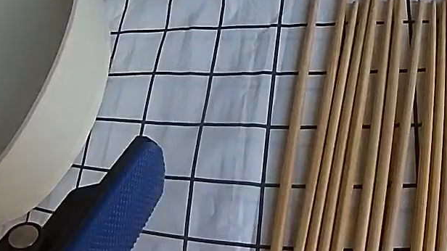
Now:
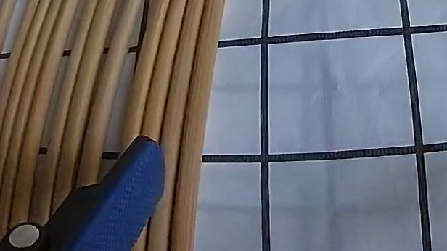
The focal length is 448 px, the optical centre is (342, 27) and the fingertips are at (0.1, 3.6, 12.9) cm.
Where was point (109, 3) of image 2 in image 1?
[393, 97]
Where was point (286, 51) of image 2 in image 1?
out of view
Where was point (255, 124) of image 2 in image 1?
out of view
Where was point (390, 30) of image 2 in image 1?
out of view
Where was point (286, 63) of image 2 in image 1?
out of view
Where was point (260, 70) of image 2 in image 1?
out of view
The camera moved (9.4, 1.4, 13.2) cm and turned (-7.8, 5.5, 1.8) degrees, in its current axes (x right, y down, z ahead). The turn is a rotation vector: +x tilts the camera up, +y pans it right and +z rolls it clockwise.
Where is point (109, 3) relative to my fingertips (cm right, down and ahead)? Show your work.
Same point in image 1: (393, 97)
Lens distortion: too large to triangulate
Estimated depth ≈ 15.3 cm
Right of the camera ≈ -8.9 cm
Down from the camera ≈ -0.9 cm
Offset = (right, down, depth) - fingertips = (-8.9, -0.9, 15.3) - (0.1, 3.6, 12.9) = (-9.0, -4.5, 2.4) cm
Between the fingers? no
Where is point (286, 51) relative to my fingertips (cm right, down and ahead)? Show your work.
Same point in image 1: out of view, so can't triangulate
Estimated depth ≈ 14.6 cm
Right of the camera = (x - centre x) · depth / focal length = (286 - 342) · 14.6 / 448 = -1.8 cm
Down from the camera = (y - centre y) · depth / focal length = (51 - 27) · 14.6 / 448 = 0.8 cm
Offset = (right, down, depth) - fingertips = (-1.8, 0.8, 14.6) - (0.1, 3.6, 12.9) = (-1.9, -2.8, 1.7) cm
Between the fingers? no
